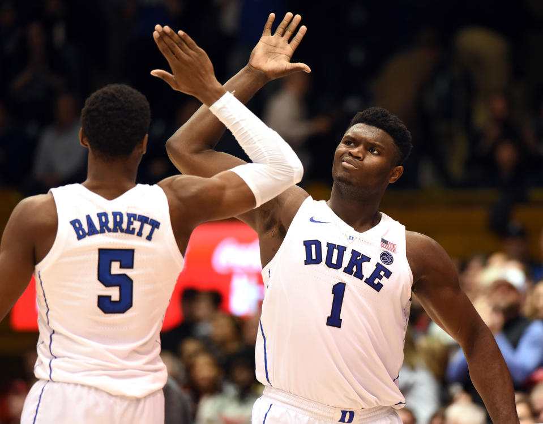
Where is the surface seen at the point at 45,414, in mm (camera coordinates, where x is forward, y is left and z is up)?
(7676, 962, -864)

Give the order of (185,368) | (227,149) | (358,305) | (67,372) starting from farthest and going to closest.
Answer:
(227,149) → (185,368) → (358,305) → (67,372)

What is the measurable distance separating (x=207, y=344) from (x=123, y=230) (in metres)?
12.7

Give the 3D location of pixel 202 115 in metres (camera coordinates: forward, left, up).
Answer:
(9.55, 0.37, 0.51)

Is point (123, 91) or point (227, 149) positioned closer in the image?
point (123, 91)

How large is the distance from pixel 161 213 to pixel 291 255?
145cm

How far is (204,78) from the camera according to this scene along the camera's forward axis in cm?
875

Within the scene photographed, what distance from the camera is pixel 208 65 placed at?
883 centimetres

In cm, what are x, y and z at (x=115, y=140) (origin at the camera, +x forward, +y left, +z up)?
(783, 68, 31)

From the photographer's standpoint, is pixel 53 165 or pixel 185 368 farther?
pixel 53 165

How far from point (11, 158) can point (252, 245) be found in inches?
148

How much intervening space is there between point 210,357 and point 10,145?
23.5 feet

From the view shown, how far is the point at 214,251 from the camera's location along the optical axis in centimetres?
2380

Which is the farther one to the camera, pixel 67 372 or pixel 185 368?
pixel 185 368

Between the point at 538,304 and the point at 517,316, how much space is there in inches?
15.1

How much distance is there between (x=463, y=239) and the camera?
22062 mm

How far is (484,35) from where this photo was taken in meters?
23.7

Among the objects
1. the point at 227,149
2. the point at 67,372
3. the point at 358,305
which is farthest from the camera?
the point at 227,149

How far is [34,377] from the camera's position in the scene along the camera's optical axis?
66.2 feet

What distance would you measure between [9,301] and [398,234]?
263 cm

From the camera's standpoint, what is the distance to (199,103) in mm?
24000

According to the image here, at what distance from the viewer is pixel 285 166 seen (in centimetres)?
837

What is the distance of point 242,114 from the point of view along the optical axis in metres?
8.59
